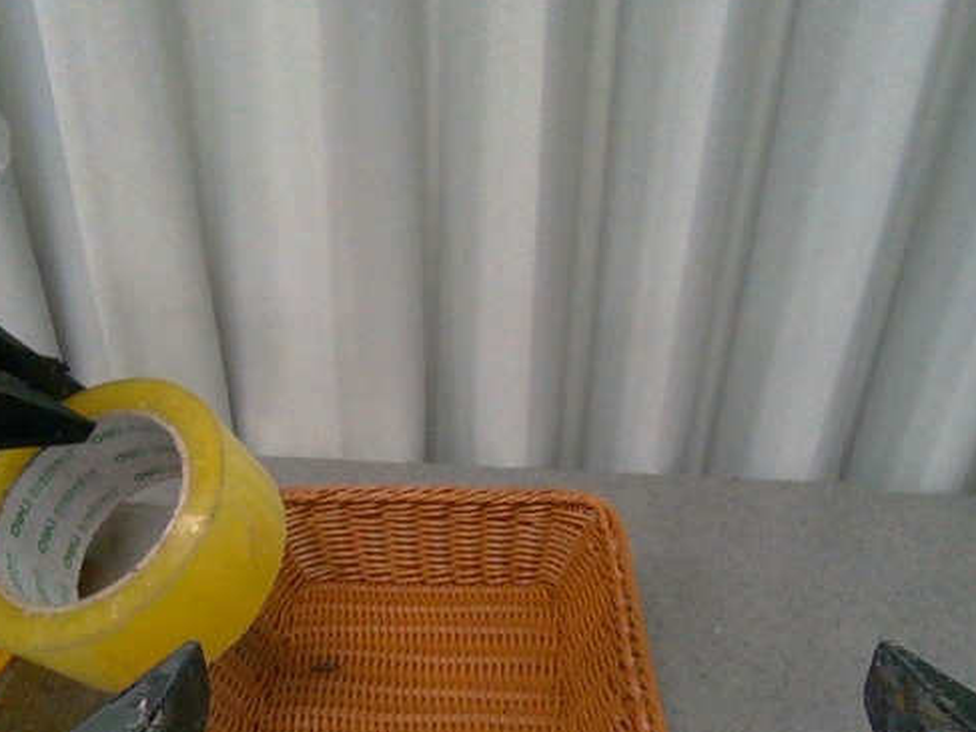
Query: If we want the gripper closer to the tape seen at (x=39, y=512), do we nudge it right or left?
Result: left
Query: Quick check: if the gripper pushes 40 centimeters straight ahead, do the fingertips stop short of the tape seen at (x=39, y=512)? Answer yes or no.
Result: no
